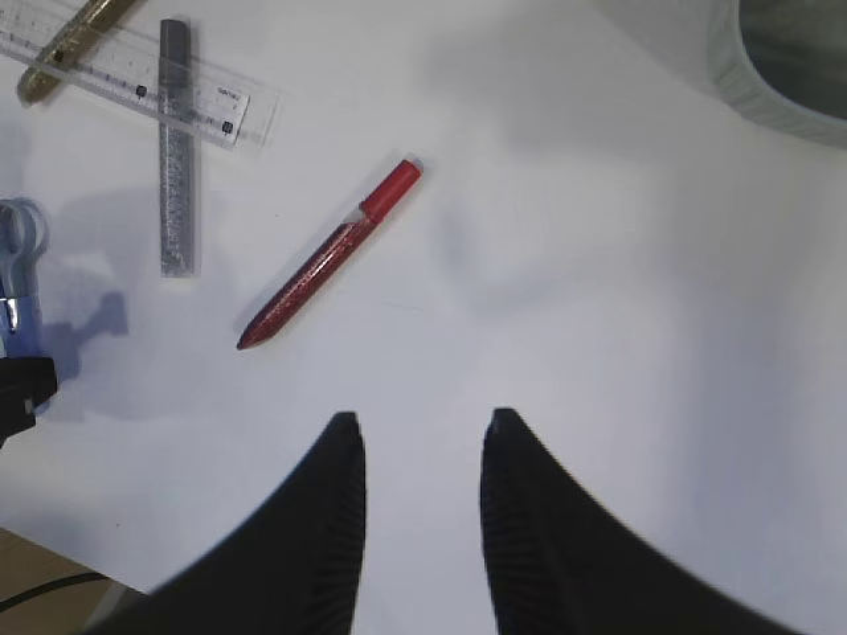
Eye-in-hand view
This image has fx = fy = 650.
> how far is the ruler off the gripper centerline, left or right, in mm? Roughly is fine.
left 145 mm
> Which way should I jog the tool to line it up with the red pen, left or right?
left
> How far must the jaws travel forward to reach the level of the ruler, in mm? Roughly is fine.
about 263 mm
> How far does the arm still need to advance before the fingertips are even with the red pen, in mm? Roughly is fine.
about 205 mm
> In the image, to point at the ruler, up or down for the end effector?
up
